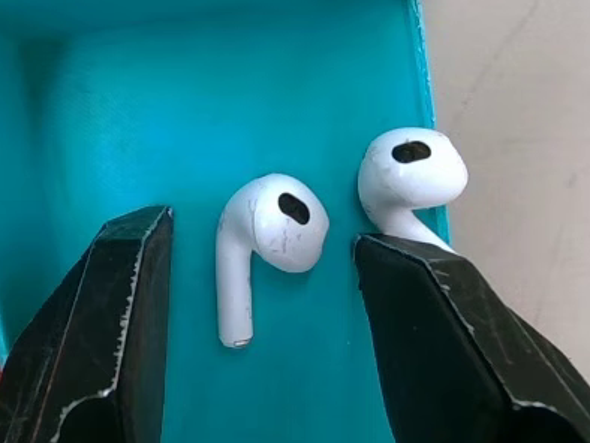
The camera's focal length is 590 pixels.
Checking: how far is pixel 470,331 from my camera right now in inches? About 2.8 inches
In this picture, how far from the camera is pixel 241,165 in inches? About 4.4 inches
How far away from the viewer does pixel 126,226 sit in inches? About 3.4 inches
